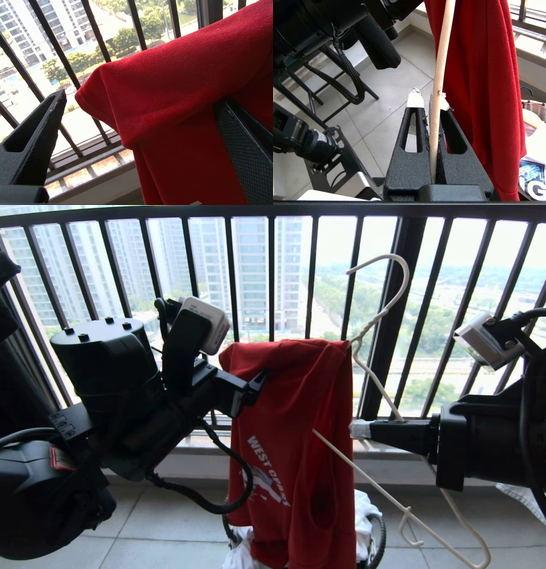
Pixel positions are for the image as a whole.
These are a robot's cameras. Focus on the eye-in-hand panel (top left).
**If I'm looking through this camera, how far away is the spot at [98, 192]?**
85.9 centimetres.

